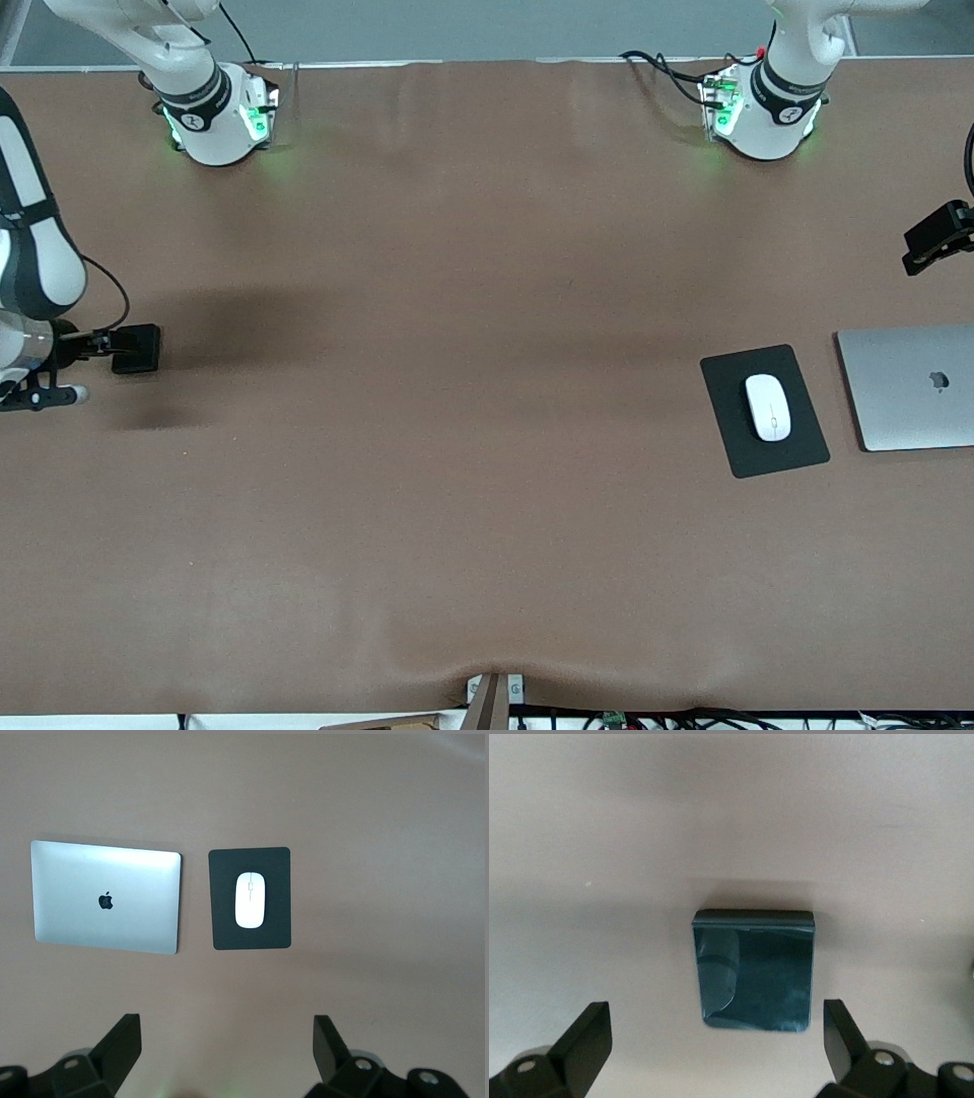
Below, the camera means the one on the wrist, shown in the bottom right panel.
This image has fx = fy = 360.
The phone at 754,972 is roughly 71mm across.
The z-distance from the camera to the phone at 754,972 is 224mm.
